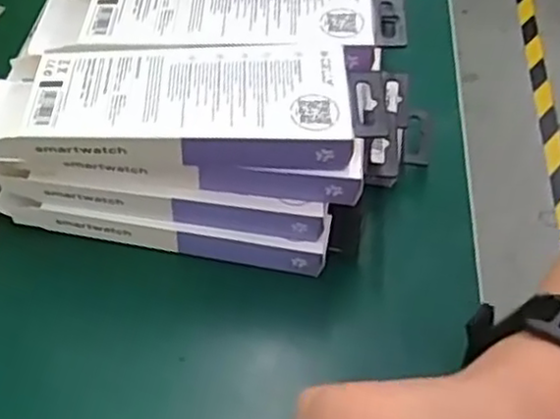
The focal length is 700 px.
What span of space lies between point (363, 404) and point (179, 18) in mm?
263

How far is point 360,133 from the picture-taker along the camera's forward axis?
374 millimetres

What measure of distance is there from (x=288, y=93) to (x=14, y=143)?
0.481ft

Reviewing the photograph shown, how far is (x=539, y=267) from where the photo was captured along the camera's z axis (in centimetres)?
132.5

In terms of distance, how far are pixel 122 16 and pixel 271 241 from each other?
0.164 m

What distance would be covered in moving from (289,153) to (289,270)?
89mm

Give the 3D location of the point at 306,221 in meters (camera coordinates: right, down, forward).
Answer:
(0.012, 0.006, 0.397)

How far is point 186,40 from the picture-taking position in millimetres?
401

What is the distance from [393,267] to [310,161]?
0.104 meters

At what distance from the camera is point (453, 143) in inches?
19.41

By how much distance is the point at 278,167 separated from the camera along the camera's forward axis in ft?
1.231

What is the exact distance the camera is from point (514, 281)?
129.0 cm

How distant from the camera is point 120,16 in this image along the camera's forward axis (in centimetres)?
41.4

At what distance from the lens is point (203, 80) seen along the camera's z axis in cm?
37.6

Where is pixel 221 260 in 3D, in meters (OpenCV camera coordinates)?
(-0.037, 0.031, 0.429)

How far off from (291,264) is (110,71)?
0.505ft

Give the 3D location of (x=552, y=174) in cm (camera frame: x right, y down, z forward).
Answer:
(52.0, -7.3, 149.0)

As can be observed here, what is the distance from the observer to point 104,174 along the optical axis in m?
0.387
